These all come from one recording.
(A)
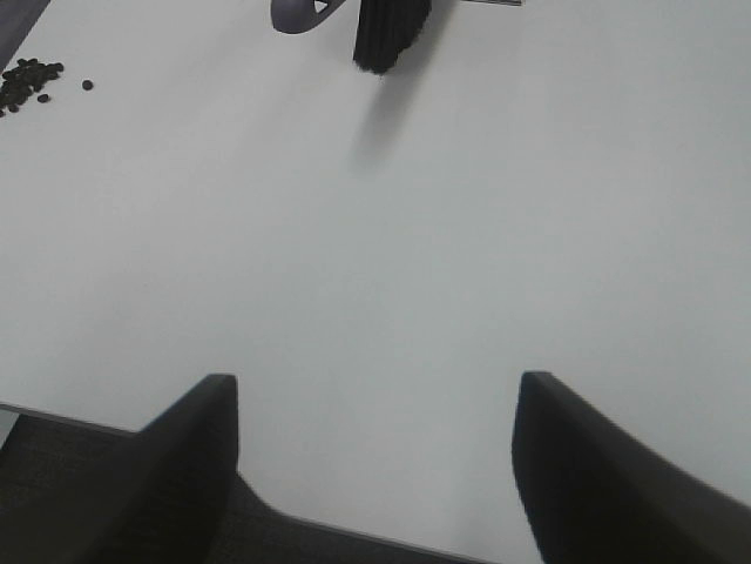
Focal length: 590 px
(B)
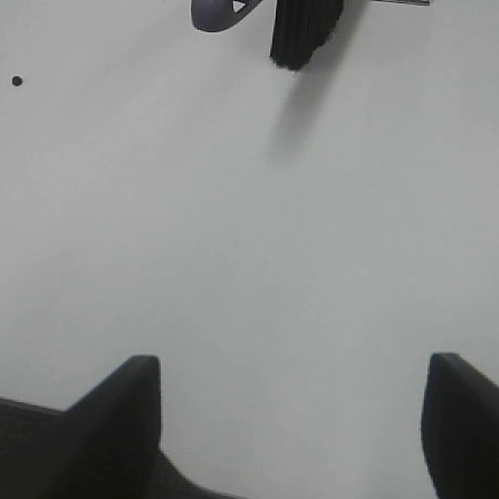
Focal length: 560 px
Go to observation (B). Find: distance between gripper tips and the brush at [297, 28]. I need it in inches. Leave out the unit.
17.2
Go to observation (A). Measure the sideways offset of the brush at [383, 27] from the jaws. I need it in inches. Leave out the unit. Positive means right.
0.6
